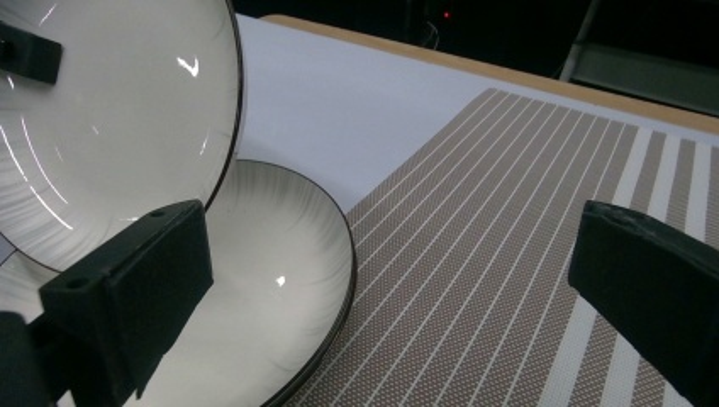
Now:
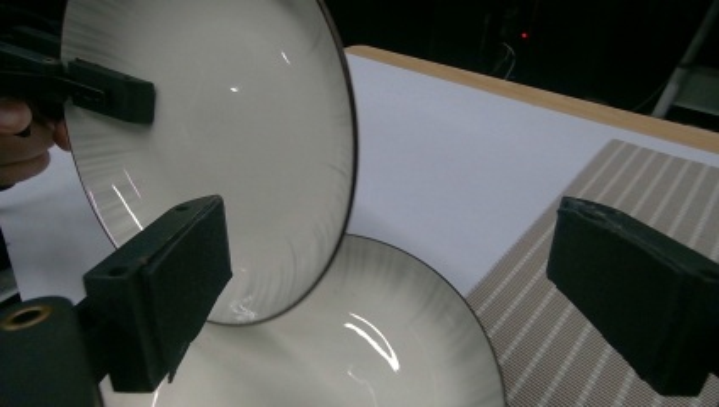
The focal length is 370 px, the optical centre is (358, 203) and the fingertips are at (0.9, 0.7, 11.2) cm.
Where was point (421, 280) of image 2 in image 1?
[300, 191]
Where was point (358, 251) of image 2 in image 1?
[248, 174]
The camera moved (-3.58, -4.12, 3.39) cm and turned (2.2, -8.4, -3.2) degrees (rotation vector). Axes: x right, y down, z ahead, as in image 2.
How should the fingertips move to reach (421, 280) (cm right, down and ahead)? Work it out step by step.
Same point in image 1: (300, 191)
Lens distortion: small
With the camera's turn undone = (300, 191) rotated by (-2.2, 8.4, 3.2) degrees = (355, 204)
Parallax in y = 204 - 280 = -76 px
Pixels from centre = 204 - 203 = 1 px
Depth = (focal length * move down - pixels from centre * move ahead) / parallax = (370 * (-4.12) - 1 * 3.39) / (-76) = (-1524.4 - 3.39) / (-76) = -1527.79 / (-76) = 20.1 cm
Right of the camera = (x - centre x) * depth / focal length = (421 - 358) * 20.1 / 370 = 3.4 cm
Down from the camera = (y - centre y) * depth / focal length = (280 - 203) * 20.1 / 370 = 4.2 cm
Offset = (right, down, depth) - fingertips = (3.4, 4.2, 20.1) - (0.9, 0.7, 11.2) = (2.5, 3.5, 8.9) cm
If I closed now, would that point be between the fingertips? no
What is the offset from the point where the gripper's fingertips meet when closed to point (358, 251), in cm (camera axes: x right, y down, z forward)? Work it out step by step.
Same point in image 1: (248, 174)
Lens distortion: small
With the camera's turn undone = (248, 174) rotated by (-2.2, 8.4, 3.2) degrees = (306, 185)
Parallax in y = 185 - 251 = -66 px
Pixels from centre = 185 - 203 = -18 px
Depth = (focal length * move down - pixels from centre * move ahead) / parallax = (370 * (-4.12) - (-18) * 3.39) / (-66) = (-1524.4 - (-61.02)) / (-66) = -1463.38 / (-66) = 22.2 cm
Right of the camera = (x - centre x) * depth / focal length = (358 - 358) * 22.2 / 370 = 0.0 cm
Down from the camera = (y - centre y) * depth / focal length = (251 - 203) * 22.2 / 370 = 2.9 cm
Offset = (right, down, depth) - fingertips = (0.0, 2.9, 22.2) - (0.9, 0.7, 11.2) = (-0.9, 2.2, 11.0) cm
If I closed now, would that point be between the fingertips? no
